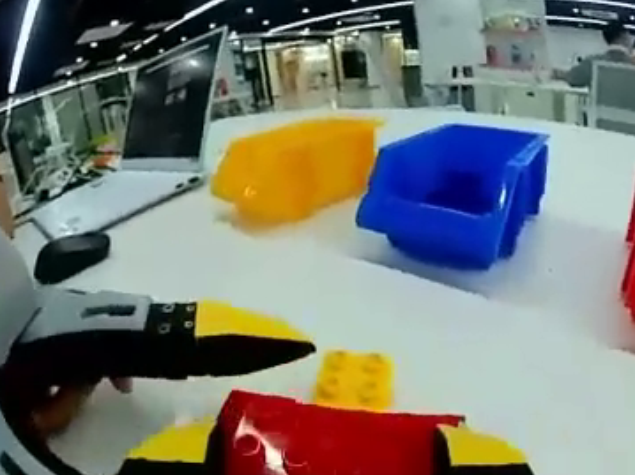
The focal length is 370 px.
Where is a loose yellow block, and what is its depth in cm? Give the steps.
Position in the image: (356, 380)
Edges: (318, 375), (393, 384)
Apparent size = sqrt((393 - 318)^2 + (384 - 375)^2) = 76 px
Physical size: about 3.1 cm
Depth = focal length * physical size / apparent size = 370 * 3.1 / 76 = 15.1 cm
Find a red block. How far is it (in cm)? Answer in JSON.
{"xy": [324, 461], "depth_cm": 9.4}
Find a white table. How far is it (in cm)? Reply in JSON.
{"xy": [602, 410], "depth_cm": 13.1}
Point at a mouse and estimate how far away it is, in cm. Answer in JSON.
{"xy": [73, 251], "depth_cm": 32.5}
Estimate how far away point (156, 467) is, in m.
0.072
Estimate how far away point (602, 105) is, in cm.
172.9
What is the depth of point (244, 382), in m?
0.188
